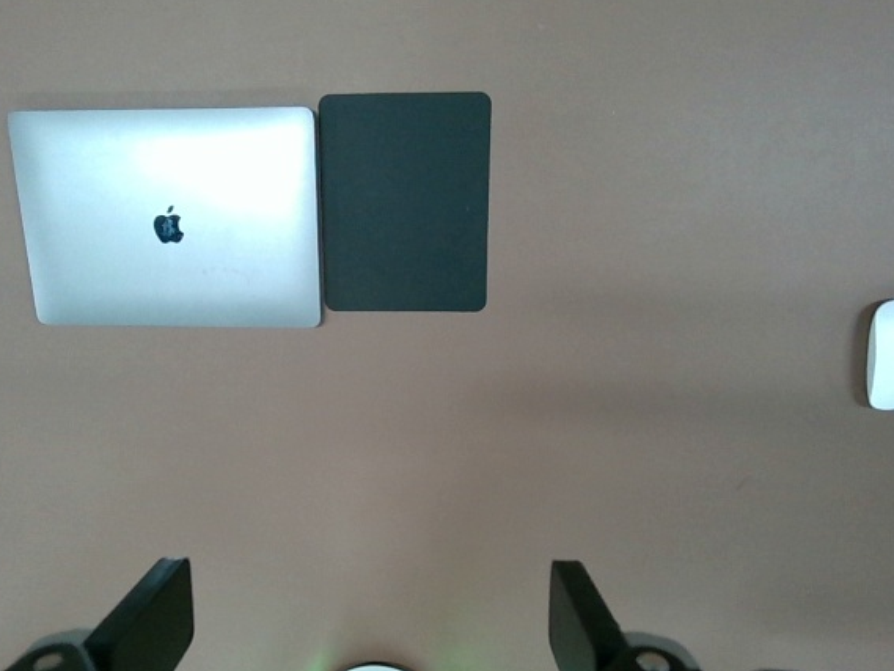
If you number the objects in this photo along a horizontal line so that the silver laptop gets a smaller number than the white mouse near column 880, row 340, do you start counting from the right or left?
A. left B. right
A.
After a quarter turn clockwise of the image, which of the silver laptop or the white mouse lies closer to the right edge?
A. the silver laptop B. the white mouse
A.
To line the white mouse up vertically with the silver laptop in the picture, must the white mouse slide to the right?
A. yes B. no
B.
